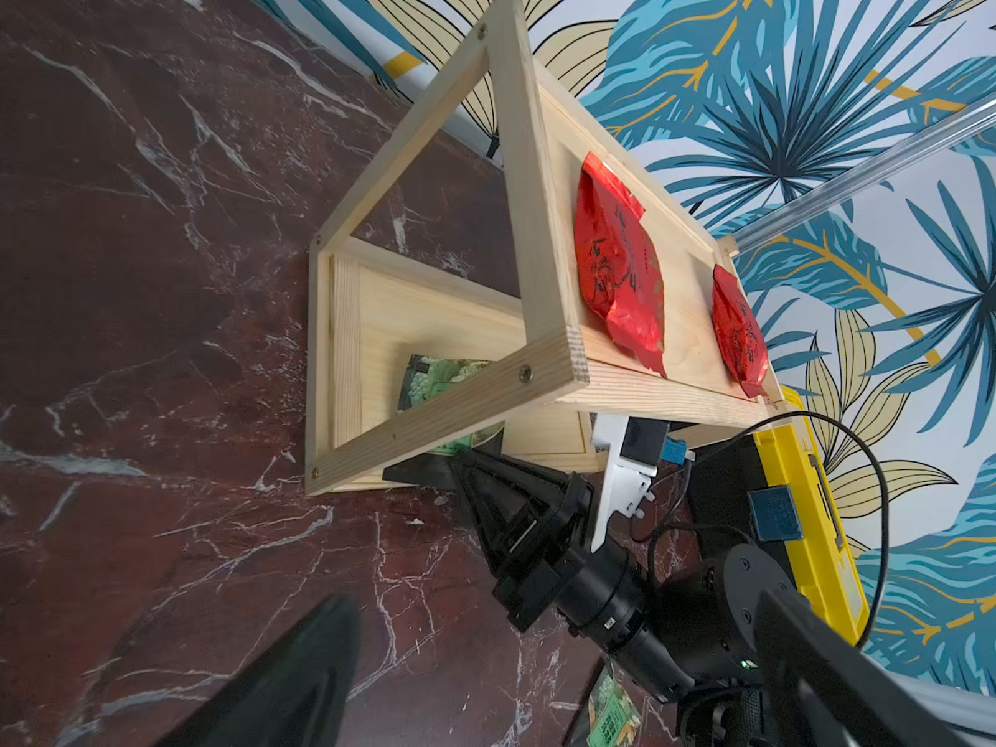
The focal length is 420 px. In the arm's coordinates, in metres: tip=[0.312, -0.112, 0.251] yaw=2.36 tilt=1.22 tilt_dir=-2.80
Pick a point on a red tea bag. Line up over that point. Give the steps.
Red tea bag: at (622, 286)
Going straight down, the gripper lands at: (228, 627)
Offset right in the image ≈ 0.044 m
Offset up in the image ≈ 0.119 m
Image right, in the arm's axes = (cos(yaw), sin(yaw)) = (cos(2.36), sin(2.36)) = (-0.710, 0.704)
Image up, in the arm's axes = (-sin(yaw), cos(yaw)) = (-0.704, -0.710)
Move = offset right · image right + offset up · image up = 0.044 · (-0.710, 0.704) + 0.119 · (-0.704, -0.710) = (-0.115, -0.054) m
Goal = tip + move = (0.312, -0.112) + (-0.115, -0.054) = (0.197, -0.166) m
Distance to move = √((-0.115)² + (-0.054)²) = 0.127 m
Lined up before the move (within 0.02 m)? 0.127 ≥ 0.02, so no
